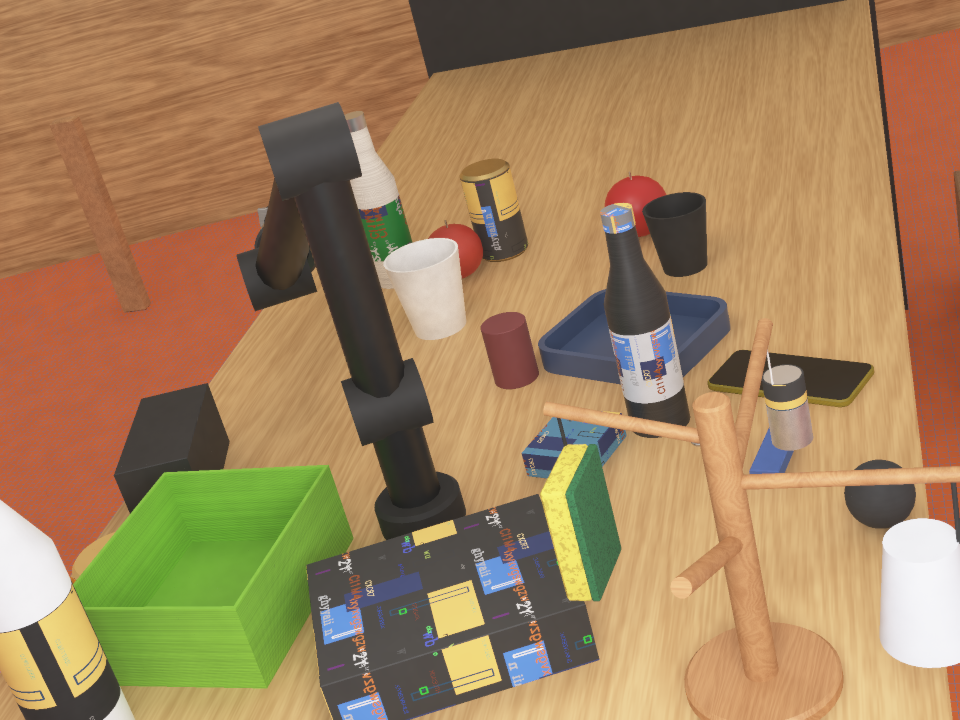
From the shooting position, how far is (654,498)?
4.169 ft

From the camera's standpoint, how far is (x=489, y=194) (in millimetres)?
1782

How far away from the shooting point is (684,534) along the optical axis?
1212mm

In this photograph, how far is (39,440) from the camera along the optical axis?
318.4cm

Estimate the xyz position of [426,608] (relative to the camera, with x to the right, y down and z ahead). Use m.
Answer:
(-0.043, 0.198, 1.111)

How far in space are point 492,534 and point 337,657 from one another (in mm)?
176

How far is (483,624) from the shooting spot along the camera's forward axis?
1076mm

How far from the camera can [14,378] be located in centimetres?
353.9

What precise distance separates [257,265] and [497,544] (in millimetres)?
428

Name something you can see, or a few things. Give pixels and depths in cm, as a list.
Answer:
- sponge (581, 522): 93.5 cm
- cylinder (509, 350): 149.3 cm

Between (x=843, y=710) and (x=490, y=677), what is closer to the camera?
(x=843, y=710)

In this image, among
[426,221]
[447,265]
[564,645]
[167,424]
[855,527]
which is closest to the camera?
[564,645]

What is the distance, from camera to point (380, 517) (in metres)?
1.293

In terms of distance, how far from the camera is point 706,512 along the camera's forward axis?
4.044ft

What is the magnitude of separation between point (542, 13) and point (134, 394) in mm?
1357

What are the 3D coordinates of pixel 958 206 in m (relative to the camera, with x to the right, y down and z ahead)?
(0.912, -0.293, 2.659)

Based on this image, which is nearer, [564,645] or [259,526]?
[564,645]

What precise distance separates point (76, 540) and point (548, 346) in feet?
5.004
